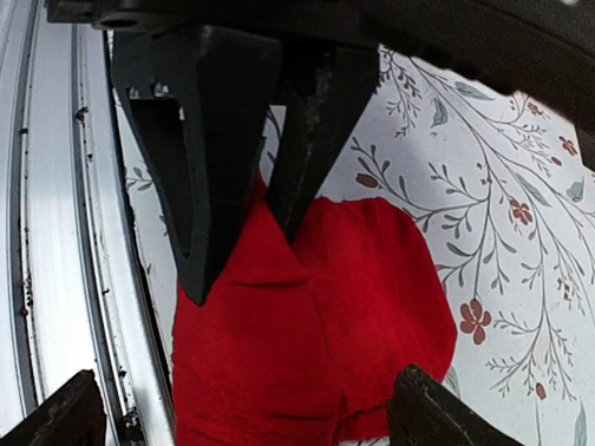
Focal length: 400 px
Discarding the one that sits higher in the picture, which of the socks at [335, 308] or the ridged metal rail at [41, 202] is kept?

the socks

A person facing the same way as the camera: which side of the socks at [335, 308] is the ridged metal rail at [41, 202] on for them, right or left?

left

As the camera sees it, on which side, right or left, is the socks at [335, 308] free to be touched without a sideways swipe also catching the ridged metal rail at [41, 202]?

right

